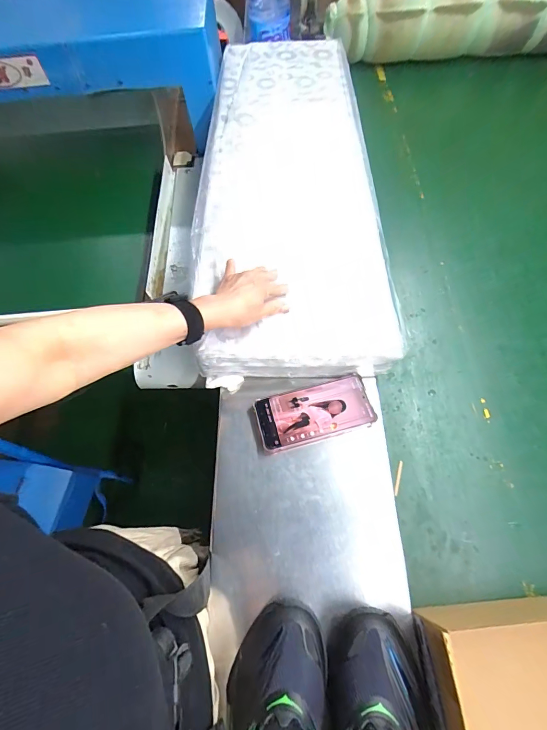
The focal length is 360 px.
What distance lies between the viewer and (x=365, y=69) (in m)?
1.043

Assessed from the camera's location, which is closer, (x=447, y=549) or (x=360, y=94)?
(x=447, y=549)

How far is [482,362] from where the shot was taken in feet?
1.908

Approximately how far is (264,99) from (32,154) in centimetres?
69.3

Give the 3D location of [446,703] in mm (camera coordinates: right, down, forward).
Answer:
(156, 305, 323)

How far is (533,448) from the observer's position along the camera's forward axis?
514 millimetres

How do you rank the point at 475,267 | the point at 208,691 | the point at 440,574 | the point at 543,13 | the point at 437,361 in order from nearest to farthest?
the point at 208,691 < the point at 440,574 < the point at 437,361 < the point at 475,267 < the point at 543,13

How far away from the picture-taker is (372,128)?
1125mm

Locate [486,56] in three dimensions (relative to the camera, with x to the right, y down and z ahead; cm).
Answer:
(65.2, -94.5, 109.9)

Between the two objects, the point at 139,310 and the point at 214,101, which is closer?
the point at 139,310

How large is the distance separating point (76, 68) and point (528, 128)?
133.8 centimetres

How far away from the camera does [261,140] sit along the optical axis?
747 mm

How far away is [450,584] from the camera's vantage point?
0.444 metres

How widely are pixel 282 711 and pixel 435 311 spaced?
582 millimetres

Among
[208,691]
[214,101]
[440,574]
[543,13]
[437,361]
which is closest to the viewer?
[208,691]

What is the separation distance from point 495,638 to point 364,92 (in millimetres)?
1290

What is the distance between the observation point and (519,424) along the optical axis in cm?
53.1

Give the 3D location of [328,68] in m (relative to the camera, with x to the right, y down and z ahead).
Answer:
(0.135, -0.728, 0.881)

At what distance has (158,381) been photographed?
25.73 inches

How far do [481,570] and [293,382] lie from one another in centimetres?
34.5

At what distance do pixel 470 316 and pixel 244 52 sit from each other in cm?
86.3

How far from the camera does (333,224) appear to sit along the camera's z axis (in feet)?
2.081

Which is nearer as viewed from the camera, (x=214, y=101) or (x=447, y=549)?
(x=447, y=549)
